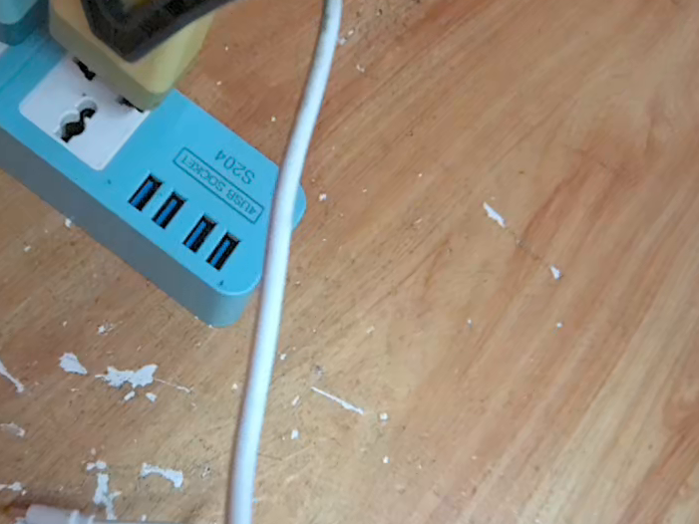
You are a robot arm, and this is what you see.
From this vantage point, how far off is the power strip seen at [103, 159]? Answer: 214 millimetres
Depth to the point at [171, 250], please. Answer: 213 millimetres
How far does the point at [559, 257] lie from the point of view of this shot? Answer: 303 millimetres
